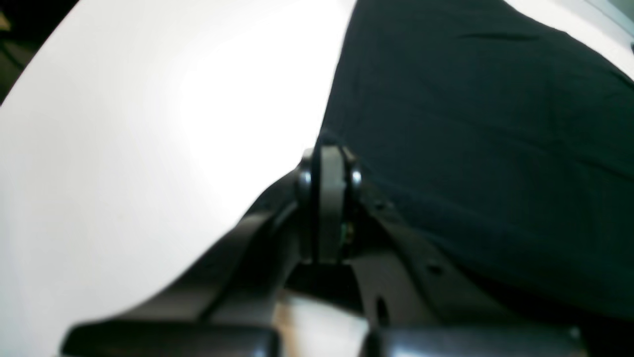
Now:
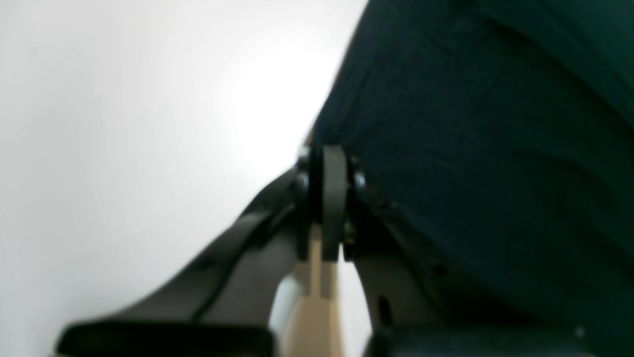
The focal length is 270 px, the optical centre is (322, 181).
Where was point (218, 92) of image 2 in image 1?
[217, 230]
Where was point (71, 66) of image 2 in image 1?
[143, 234]
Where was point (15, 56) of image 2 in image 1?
[116, 235]
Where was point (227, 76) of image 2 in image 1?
[221, 219]
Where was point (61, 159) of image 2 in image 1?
[143, 285]
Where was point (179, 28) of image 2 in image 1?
[193, 199]
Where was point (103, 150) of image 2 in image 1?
[163, 275]
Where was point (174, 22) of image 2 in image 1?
[190, 196]
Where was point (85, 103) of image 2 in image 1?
[152, 252]
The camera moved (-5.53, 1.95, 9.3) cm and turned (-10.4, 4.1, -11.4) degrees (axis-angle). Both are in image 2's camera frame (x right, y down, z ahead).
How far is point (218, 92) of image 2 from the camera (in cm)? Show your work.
Same point in image 1: (217, 230)
Lens distortion: small
Without the rotation = (217, 230) rotated by (10.4, -4.1, 11.4) degrees = (192, 157)
Disparity in y = 157 - 92 = 65 px
Pixels from centre = 157 - 181 = -24 px
Depth = (focal length * move down - pixels from centre * move ahead) / disparity = (270 * 1.95 - (-24) * 9.3) / 65 = (526.5 - (-223.2)) / 65 = 749.7 / 65 = 11.5 cm
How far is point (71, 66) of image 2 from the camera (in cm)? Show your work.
Same point in image 1: (143, 234)
Lens distortion: small
Without the rotation = (143, 234) rotated by (10.4, -4.1, 11.4) degrees = (113, 146)
Disparity in y = 146 - 66 = 80 px
Pixels from centre = 146 - 181 = -35 px
Depth = (focal length * move down - pixels from centre * move ahead) / disparity = (270 * 1.95 - (-35) * 9.3) / 80 = (526.5 - (-325.5)) / 80 = 852 / 80 = 10.7 cm
